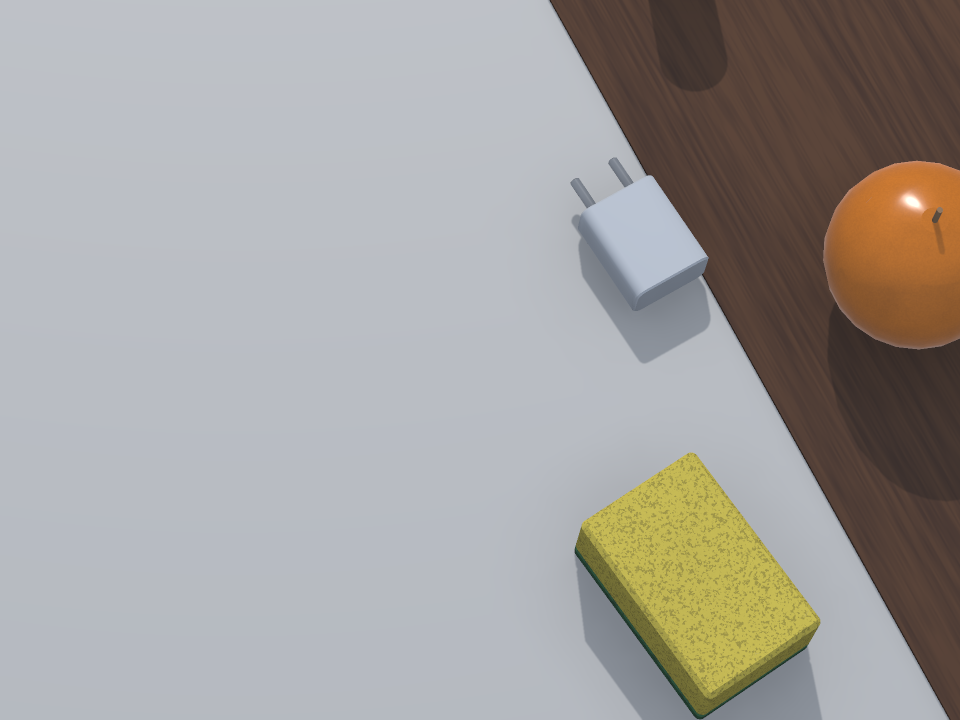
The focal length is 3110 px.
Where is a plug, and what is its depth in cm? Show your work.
Location: (640, 239)
Edge pixels: (596, 254), (671, 204)
Size in the image = √((671 - 596)² + (254 - 204)²) = 90 px
True size ≈ 3.8 cm
Depth = focal length × true size / size in the image = 3110 × 3.8 / 90 = 131.3 cm
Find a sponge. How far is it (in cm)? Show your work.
Location: (696, 585)
Edge pixels: (628, 492), (763, 676)
Size in the image = √((763 - 628)² + (676 - 492)²) = 228 px
True size ≈ 9.0 cm
Depth = focal length × true size / size in the image = 3110 × 9.0 / 228 = 122.8 cm
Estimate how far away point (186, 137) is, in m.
1.322
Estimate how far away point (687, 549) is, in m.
1.232
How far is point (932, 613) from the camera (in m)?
1.264
